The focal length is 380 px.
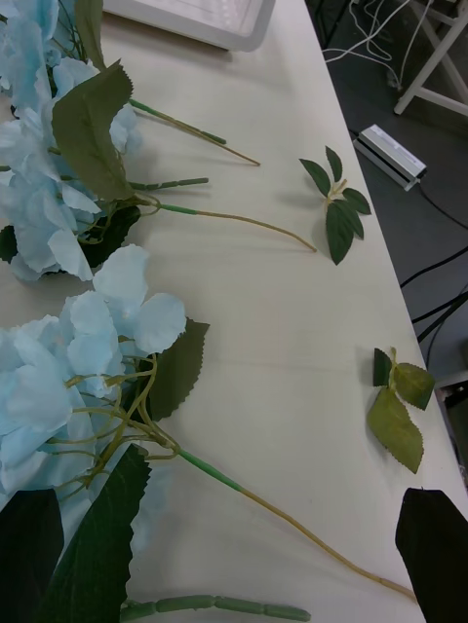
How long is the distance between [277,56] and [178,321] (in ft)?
1.95

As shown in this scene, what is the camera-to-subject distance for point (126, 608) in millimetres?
205

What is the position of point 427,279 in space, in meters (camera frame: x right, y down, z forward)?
(0.890, -0.146, 1.732)

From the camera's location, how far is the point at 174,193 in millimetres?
382

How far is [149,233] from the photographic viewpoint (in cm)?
34.6

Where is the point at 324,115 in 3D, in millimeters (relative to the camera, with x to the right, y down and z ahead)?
(137, -293, 565)

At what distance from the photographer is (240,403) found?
291 mm

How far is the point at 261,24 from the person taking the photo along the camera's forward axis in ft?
1.69

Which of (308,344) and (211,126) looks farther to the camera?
(211,126)

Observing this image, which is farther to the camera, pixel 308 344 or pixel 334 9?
pixel 334 9

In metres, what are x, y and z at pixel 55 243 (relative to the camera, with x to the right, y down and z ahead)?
(-0.110, -0.042, 0.237)

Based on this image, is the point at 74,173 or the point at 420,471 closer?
the point at 74,173

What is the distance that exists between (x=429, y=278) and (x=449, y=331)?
0.830 feet

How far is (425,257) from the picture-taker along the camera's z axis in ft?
5.90

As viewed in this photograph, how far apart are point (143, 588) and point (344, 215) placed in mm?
396

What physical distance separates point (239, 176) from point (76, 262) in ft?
0.81

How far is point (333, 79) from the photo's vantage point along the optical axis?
2.40 m

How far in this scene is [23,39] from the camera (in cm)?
22.2

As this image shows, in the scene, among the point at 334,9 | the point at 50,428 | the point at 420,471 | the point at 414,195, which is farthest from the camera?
the point at 334,9

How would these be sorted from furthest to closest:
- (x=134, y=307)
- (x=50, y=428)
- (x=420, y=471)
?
(x=420, y=471)
(x=134, y=307)
(x=50, y=428)

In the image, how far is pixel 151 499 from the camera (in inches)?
9.28

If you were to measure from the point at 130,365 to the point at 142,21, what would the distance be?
50.7 cm

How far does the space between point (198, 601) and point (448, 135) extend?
10.063 ft
